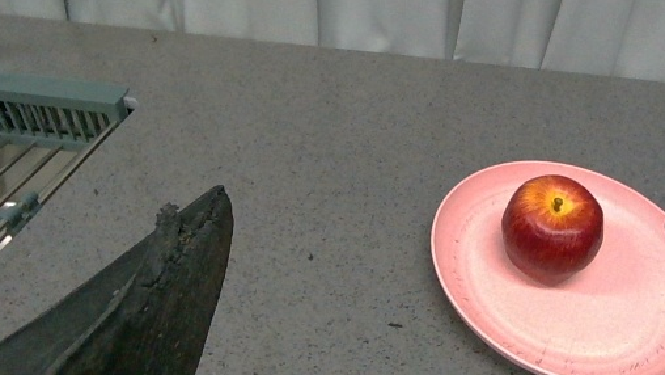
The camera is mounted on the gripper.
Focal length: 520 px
Prompt: the apple located at column 553, row 219 broader than 1.6 in
A. Yes
B. No
Response: A.

Prompt: What's the distance to the apple located at column 553, row 219 from the camera position?
A. 15.7 in
B. 32.7 in
Response: A.

Prompt: Could you work out the distance between the salmon-pink plate located at column 609, row 331 and the apple located at column 553, row 219?
A. 0.5 in
B. 1.9 in
C. 0.9 in
D. 3.7 in
Response: D.

